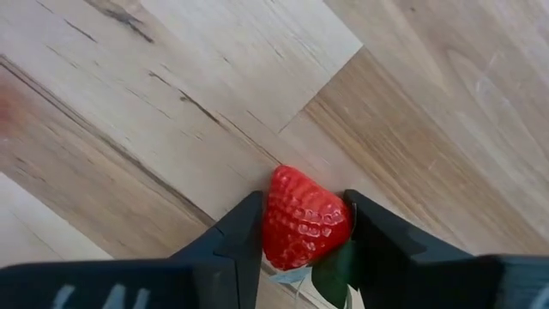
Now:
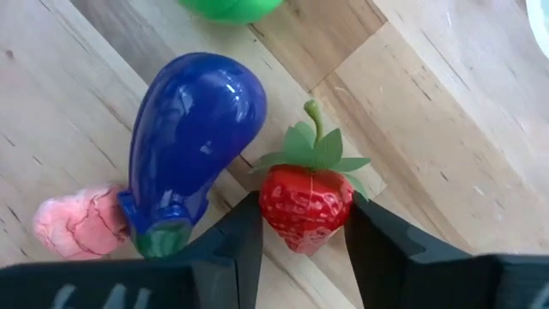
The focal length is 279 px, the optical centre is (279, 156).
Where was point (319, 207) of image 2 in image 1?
moved
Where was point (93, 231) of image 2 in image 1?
out of view
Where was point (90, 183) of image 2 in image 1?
out of view
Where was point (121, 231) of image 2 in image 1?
out of view
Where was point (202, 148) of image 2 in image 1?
moved
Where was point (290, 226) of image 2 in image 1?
moved
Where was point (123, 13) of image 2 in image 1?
out of view
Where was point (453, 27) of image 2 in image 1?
out of view
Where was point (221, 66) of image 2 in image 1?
out of view
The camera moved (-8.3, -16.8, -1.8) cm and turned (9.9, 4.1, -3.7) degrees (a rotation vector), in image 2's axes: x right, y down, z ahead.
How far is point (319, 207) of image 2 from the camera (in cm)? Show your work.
Match in image 1: it moved, so can't triangulate
Estimated depth ≈ 8.7 cm
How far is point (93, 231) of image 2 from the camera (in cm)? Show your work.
Match in image 1: out of view, so can't triangulate
Estimated depth ≈ 9.1 cm
